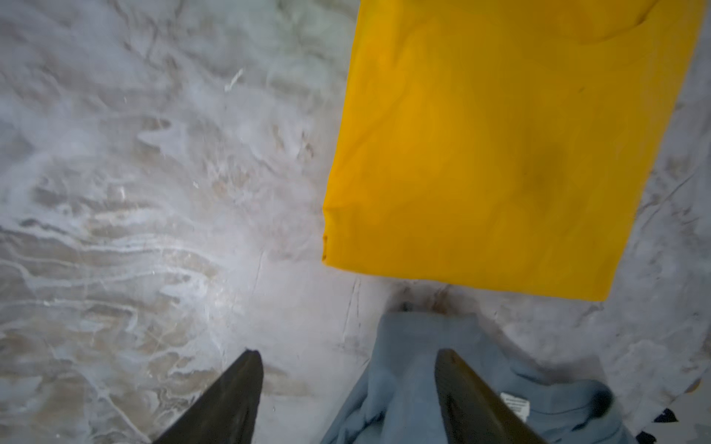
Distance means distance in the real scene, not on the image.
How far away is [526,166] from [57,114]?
0.30 m

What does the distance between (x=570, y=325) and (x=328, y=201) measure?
0.25 m

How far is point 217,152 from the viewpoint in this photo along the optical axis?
0.16 meters

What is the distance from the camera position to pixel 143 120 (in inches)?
6.00

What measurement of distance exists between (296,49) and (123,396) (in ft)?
0.83

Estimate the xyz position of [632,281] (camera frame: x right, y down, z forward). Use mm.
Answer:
(267, 54, 235)

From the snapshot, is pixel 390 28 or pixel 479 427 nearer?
pixel 479 427

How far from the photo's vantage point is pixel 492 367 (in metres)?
0.21

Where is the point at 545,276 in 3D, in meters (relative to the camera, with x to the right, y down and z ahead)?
(0.158, 0.043, 0.202)

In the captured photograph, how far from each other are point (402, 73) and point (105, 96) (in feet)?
0.58

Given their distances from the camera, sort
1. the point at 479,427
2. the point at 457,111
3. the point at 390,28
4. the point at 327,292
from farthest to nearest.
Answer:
the point at 327,292, the point at 457,111, the point at 390,28, the point at 479,427

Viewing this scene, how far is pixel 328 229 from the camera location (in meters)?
0.16

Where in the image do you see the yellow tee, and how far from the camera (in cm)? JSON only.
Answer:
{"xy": [500, 154], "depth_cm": 17.6}

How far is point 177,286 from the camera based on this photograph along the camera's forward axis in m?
0.17

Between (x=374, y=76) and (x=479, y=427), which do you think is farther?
(x=374, y=76)

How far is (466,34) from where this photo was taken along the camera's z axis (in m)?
0.16

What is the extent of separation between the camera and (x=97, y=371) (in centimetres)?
17.0

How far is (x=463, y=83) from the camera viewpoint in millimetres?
163
